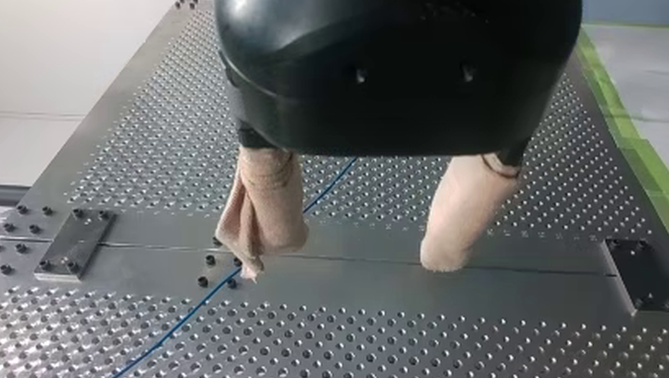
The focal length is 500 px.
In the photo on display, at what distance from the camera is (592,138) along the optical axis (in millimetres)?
740

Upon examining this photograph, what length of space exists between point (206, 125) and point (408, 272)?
39.0cm

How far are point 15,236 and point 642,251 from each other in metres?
0.713

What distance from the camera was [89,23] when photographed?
1539 millimetres

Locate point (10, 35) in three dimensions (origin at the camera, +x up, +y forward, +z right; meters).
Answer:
(0.477, 1.568, -1.006)

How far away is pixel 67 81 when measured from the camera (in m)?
1.674

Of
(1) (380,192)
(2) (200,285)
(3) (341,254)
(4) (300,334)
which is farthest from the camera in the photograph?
(1) (380,192)

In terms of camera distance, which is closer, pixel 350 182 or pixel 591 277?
pixel 591 277

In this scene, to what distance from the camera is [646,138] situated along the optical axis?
29.42 inches

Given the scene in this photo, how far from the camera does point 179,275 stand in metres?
0.531

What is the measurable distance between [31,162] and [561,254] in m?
1.615

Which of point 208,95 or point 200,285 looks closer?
point 200,285

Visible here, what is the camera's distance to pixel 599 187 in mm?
654

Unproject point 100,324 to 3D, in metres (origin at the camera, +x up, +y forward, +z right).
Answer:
(-0.133, 0.486, -0.228)

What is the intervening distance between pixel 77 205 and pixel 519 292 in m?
0.524

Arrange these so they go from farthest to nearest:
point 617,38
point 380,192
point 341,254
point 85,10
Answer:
point 85,10 → point 617,38 → point 380,192 → point 341,254

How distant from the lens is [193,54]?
910mm

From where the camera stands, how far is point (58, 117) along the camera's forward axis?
1.771 m

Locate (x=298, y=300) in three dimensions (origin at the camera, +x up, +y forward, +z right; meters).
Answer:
(-0.114, 0.507, -0.037)

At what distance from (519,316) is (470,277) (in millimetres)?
63

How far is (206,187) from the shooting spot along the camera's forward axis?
0.640 m

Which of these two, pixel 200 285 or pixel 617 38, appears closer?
pixel 200 285

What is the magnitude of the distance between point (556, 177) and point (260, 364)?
459 millimetres
